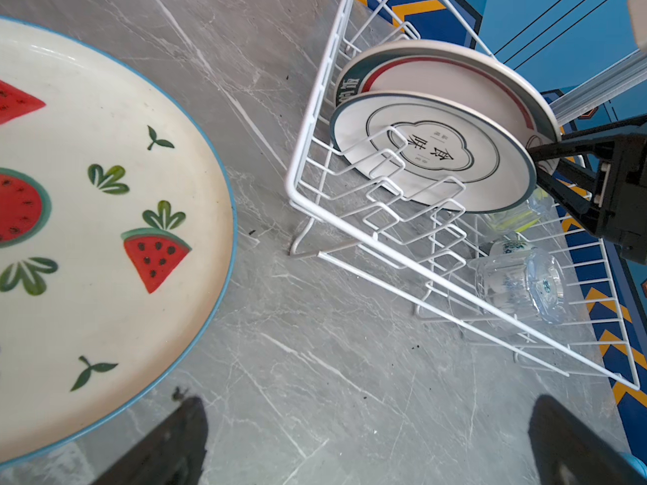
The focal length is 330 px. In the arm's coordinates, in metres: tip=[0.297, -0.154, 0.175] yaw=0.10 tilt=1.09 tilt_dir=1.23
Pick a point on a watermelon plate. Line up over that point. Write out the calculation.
Watermelon plate: pixel (61, 221)
Going straight down, the gripper lands at: (199, 413)
Error right in the picture ≈ -0.093 m
Error up in the picture ≈ 0.086 m
Picture right, in the arm's axes = (cos(yaw), sin(yaw)) = (cos(0.10), sin(0.10)) = (0.995, 0.100)
Picture up, in the arm's axes = (-sin(yaw), cos(yaw)) = (-0.100, 0.995)
Move = error right × picture right + error up × picture up = -0.093 × (0.995, 0.100) + 0.086 × (-0.100, 0.995) = (-0.101, 0.076) m
Target = tip + move = (0.297, -0.154) + (-0.101, 0.076) = (0.196, -0.078) m
Length of the move = √((-0.101)² + 0.076²) = 0.126 m
Lined up before the move (within 0.02 m)? 0.126 ≥ 0.02, so no
